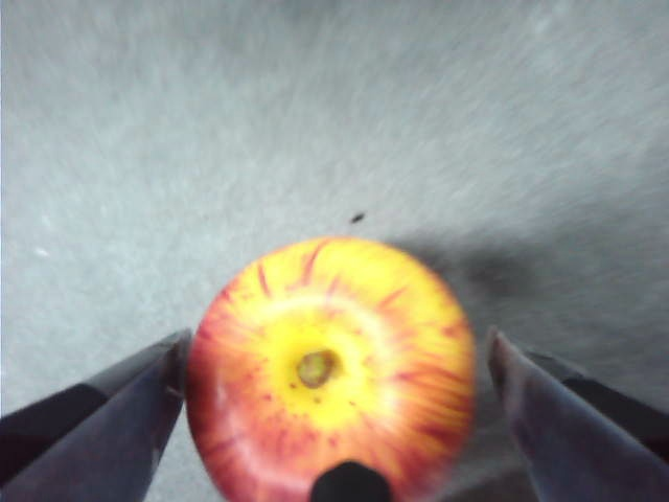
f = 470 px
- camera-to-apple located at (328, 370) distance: 3.8 inches
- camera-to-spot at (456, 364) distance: 3.8 inches
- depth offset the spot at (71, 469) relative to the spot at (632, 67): -3.4 inches
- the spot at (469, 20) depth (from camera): 6.7 inches
